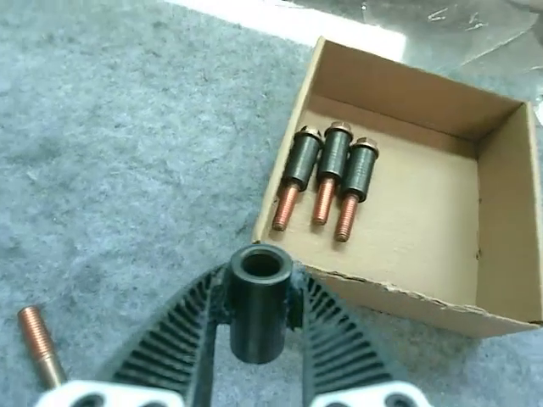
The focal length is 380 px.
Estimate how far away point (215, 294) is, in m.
0.112
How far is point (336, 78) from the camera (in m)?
0.274
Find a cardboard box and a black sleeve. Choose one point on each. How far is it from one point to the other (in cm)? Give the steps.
Cardboard box: pixel (501, 212), depth: about 24.3 cm
Black sleeve: pixel (258, 318), depth: about 11.4 cm
Offset in the image plane: about 14.9 cm
Depth offset = 24.3 - 11.4 = 12.9 cm
Distance = sqrt(offset in the image plane^2 + depth offset^2) = sqrt(14.9^2 + 12.9^2) = 19.7 cm
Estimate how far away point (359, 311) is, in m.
0.226
